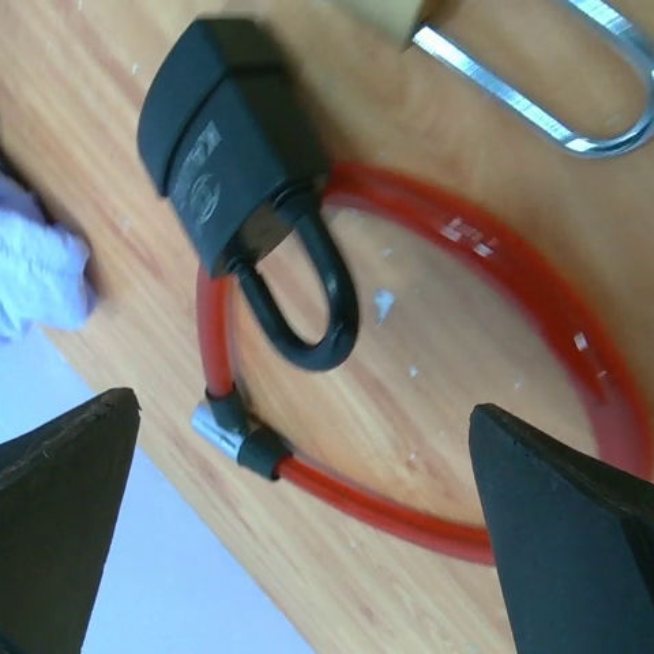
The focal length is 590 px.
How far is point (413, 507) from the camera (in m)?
0.265
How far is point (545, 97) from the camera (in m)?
0.115
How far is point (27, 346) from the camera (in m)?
0.588
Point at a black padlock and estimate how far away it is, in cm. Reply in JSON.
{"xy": [233, 156], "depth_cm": 14.4}
